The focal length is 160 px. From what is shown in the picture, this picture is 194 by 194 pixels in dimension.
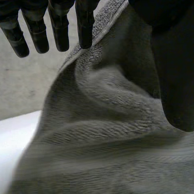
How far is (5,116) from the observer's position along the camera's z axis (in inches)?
20.91

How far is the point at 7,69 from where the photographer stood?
53.1cm

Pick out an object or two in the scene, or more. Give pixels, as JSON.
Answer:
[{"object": "towel", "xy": [113, 133]}]

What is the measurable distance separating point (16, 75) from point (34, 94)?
97 millimetres

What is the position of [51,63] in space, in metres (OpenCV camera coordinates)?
(-0.192, -0.139, 0.655)

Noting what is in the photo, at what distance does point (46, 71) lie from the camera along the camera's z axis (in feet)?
2.102

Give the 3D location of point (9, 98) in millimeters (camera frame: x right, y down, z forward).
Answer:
(-307, 5, 538)

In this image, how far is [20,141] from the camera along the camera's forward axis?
32.7cm

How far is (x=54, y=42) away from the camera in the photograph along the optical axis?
660 mm

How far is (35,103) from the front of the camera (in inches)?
24.06

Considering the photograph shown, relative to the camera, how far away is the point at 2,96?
0.522 meters

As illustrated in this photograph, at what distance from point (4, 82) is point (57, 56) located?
0.808ft

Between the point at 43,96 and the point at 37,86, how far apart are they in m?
0.049

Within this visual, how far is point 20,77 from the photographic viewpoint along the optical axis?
564 mm
